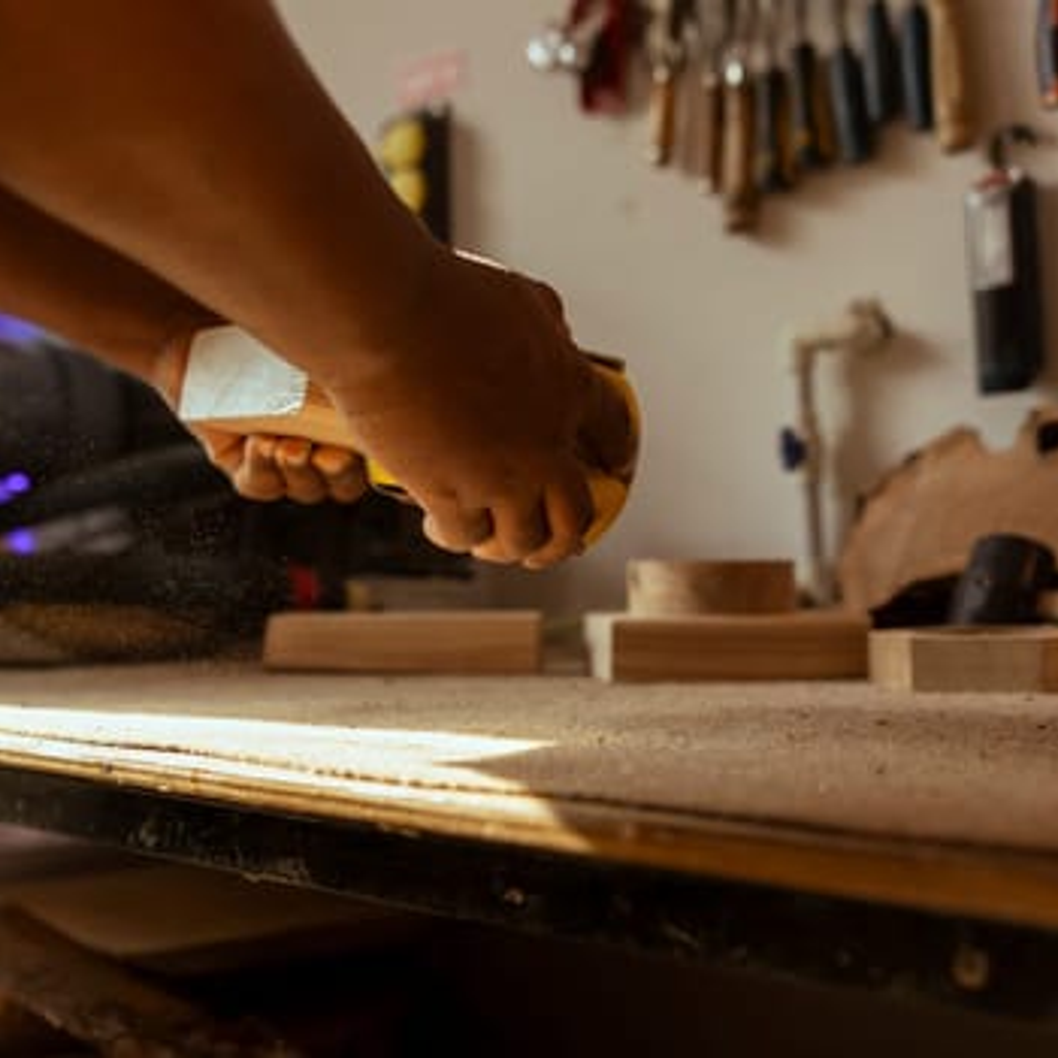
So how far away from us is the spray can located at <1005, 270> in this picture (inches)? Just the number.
66.0

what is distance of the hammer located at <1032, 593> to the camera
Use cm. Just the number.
145.0

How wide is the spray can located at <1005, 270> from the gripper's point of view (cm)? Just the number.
5.5

